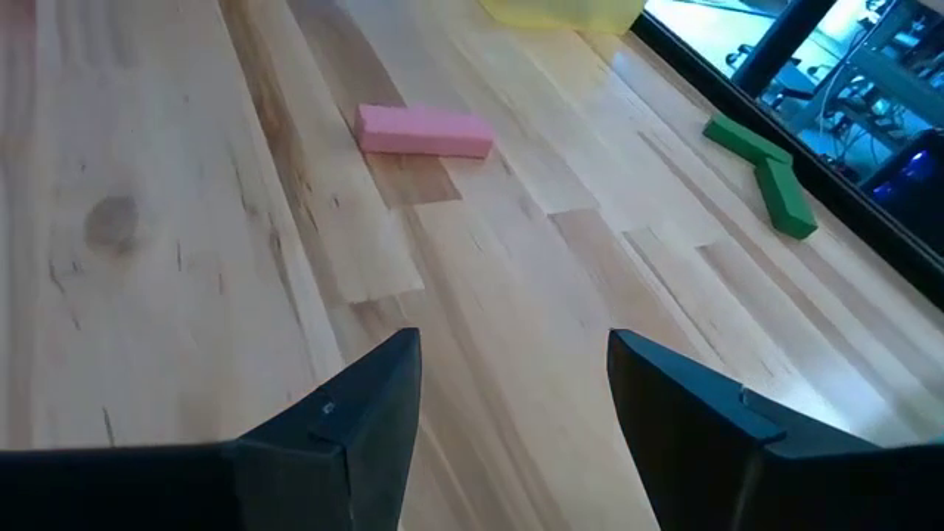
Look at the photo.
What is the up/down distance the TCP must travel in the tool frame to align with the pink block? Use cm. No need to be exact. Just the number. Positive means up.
+3
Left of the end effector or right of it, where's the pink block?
left
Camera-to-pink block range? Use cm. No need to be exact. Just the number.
26
